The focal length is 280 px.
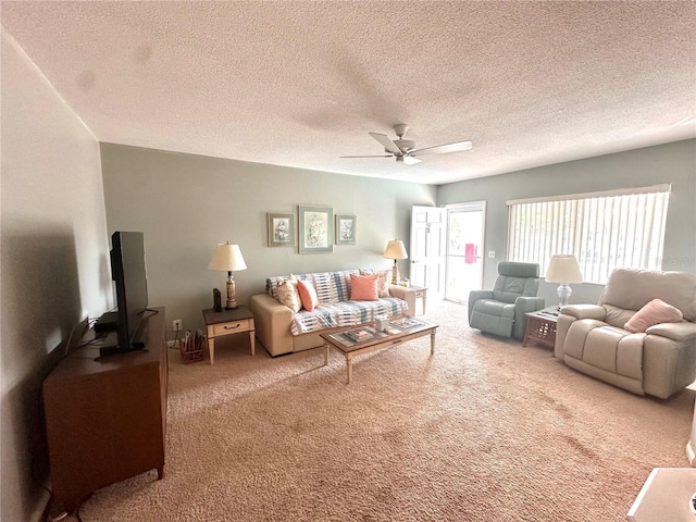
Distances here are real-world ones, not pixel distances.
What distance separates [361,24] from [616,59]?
148cm

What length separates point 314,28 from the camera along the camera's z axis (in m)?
1.36

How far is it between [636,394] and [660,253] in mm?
1797

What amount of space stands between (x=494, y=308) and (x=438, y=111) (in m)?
2.68

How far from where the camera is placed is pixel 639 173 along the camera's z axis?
3295 millimetres

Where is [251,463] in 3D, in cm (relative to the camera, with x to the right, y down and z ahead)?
(-60, 126, 173)

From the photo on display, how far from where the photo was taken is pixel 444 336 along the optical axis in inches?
151

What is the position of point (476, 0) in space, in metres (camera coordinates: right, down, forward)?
(0.55, -1.10, 1.18)

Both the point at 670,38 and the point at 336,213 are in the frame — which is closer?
the point at 670,38

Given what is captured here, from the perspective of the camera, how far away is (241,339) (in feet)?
12.5

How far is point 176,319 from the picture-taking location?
11.4 feet

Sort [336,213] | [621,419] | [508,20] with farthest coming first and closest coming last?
1. [336,213]
2. [621,419]
3. [508,20]

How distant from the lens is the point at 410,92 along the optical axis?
6.47ft

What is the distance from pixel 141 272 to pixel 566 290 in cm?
447

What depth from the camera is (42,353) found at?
5.08 ft

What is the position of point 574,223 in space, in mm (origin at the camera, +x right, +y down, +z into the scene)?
(3169, -524, 3893)

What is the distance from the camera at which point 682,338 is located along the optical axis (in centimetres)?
228

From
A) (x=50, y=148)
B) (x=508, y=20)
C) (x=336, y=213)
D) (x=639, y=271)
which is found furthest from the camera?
(x=336, y=213)

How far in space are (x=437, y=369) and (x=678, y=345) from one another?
1.92m

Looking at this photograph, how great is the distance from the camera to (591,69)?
66.4 inches

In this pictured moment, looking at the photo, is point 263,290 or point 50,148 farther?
point 263,290

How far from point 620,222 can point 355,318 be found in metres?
3.56

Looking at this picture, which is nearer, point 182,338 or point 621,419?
point 621,419
